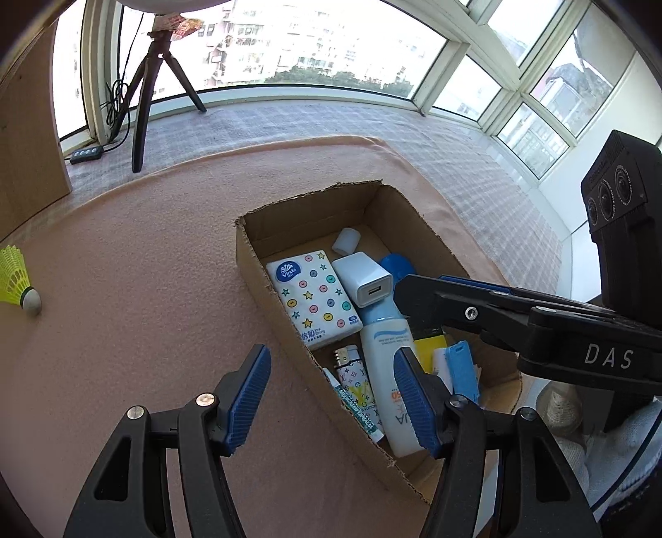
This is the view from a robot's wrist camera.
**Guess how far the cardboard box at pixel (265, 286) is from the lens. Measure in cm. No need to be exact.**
I'd say 16 cm.

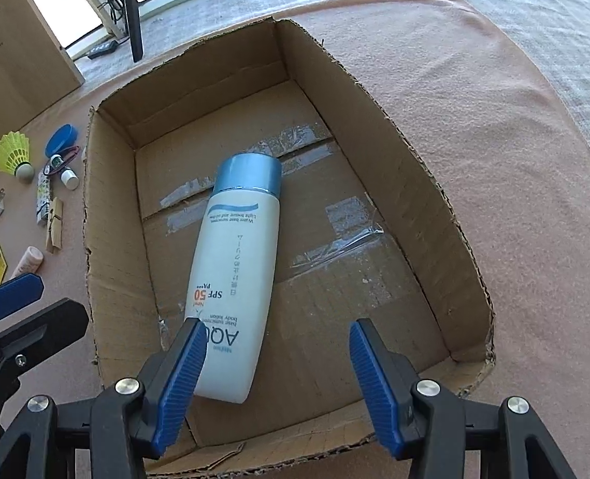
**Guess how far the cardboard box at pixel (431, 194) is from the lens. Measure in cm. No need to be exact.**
I'd say 13 cm.

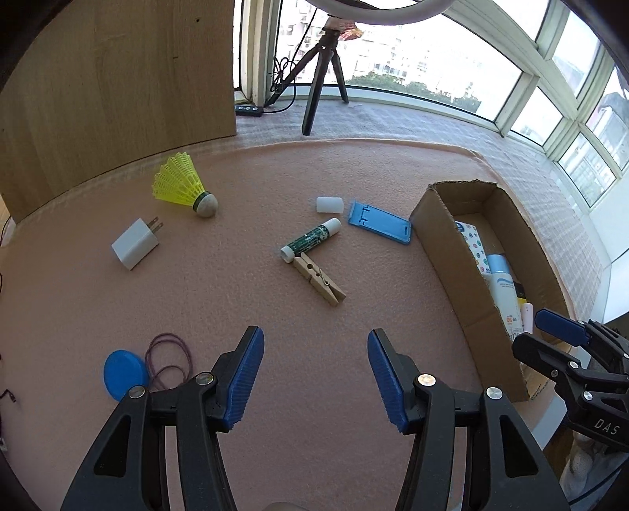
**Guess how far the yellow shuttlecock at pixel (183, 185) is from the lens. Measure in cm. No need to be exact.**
I'd say 22 cm.

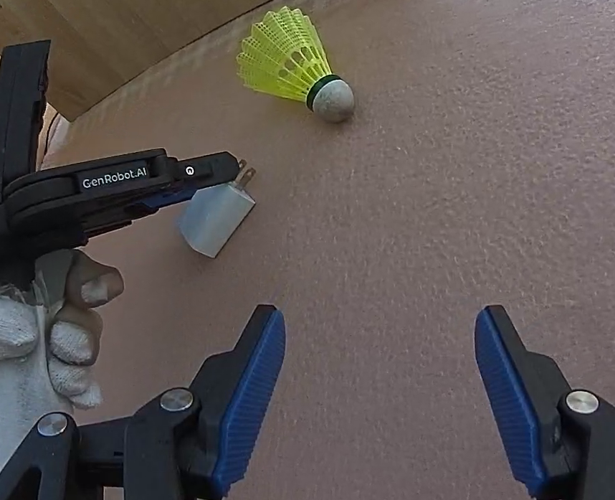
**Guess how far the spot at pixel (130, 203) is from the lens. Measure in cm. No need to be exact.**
I'd say 21 cm.

